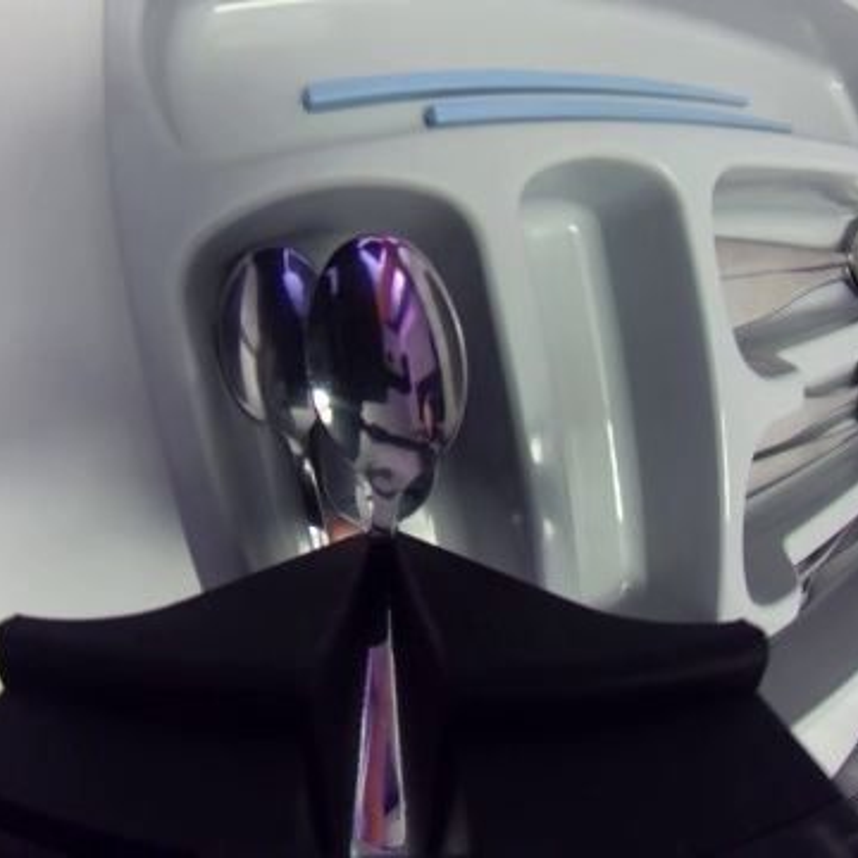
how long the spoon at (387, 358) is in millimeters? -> About 42 millimetres
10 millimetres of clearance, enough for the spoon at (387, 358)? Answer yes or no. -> No
